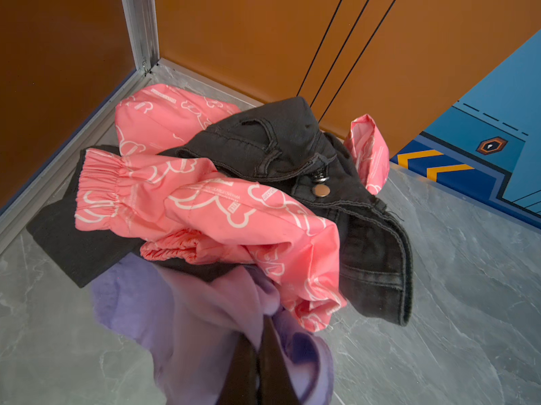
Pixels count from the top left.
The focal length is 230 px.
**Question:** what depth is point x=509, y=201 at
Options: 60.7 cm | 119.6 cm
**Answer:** 60.7 cm

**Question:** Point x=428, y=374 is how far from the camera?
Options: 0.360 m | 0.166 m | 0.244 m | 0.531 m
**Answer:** 0.360 m

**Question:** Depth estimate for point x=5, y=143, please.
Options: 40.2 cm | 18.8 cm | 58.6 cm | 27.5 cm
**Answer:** 27.5 cm

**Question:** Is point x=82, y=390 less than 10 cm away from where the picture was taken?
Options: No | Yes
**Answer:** No

